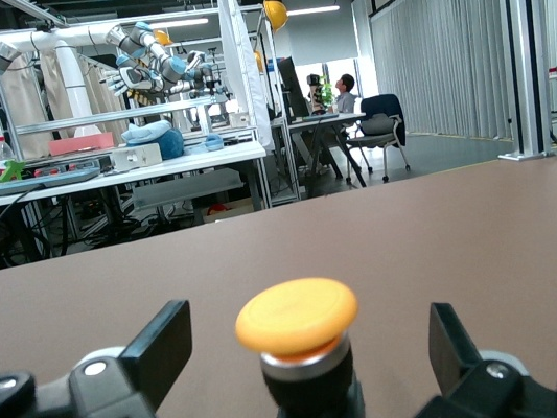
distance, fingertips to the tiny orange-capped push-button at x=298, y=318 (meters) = 0.06
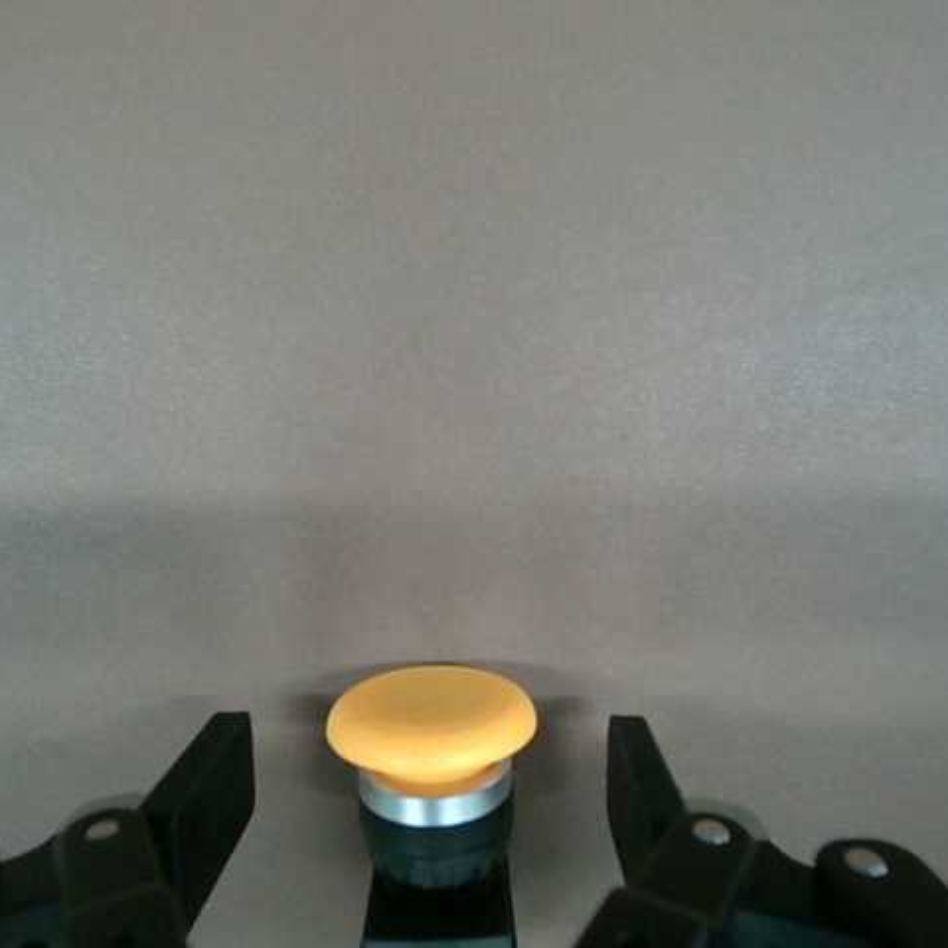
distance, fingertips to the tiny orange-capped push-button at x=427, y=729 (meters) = 0.04
